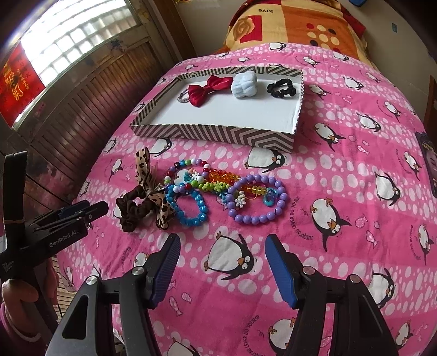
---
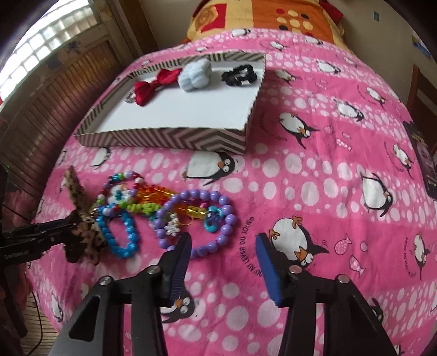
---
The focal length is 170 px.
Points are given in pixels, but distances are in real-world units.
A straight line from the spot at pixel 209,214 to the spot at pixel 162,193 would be 5.4 centimetres long.
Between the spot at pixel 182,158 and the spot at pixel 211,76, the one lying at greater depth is the spot at pixel 211,76.
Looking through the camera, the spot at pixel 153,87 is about 25.7 centimetres away.
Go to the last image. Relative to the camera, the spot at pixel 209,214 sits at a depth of 13.9 centimetres.
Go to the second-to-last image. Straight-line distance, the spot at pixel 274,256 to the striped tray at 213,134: 19.7 centimetres.
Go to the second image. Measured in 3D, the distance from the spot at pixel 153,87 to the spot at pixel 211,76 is 11.2 centimetres.
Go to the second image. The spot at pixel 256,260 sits 12.5 centimetres from the camera.
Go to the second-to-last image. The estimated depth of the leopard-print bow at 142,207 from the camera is 20.8 centimetres.
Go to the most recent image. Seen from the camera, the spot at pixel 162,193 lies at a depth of 15.8 centimetres.
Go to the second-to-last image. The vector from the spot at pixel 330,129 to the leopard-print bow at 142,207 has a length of 30.6 centimetres.
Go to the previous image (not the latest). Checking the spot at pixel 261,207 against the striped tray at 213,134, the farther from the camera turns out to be the striped tray at 213,134.
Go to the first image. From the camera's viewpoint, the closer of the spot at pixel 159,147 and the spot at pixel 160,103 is the spot at pixel 159,147.
